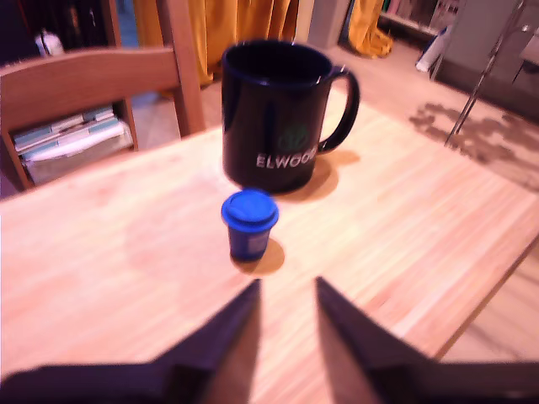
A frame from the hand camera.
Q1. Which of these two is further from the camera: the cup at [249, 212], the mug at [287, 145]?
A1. mug

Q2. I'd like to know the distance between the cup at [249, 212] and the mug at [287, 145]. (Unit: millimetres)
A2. 73

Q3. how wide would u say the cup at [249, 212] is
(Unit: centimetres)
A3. 3.1

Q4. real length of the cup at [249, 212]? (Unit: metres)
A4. 0.047

